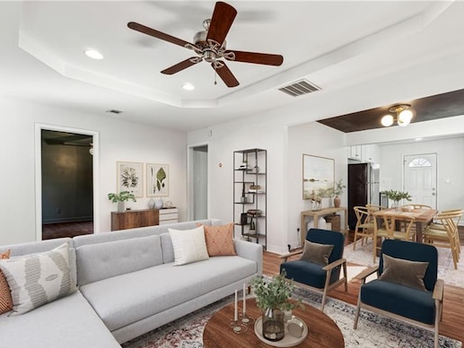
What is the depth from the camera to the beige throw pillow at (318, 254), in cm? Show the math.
Edge pixels: (303, 249), (330, 256)
True size across the view ≈ 32.6 cm
Apparent size = √((330 − 303)² + (256 − 249)²) = 28 px
Focal length ≈ 250 px
Depth = focal length × true size / apparent size = 250 × 32.6 / 28 = 291.1 cm
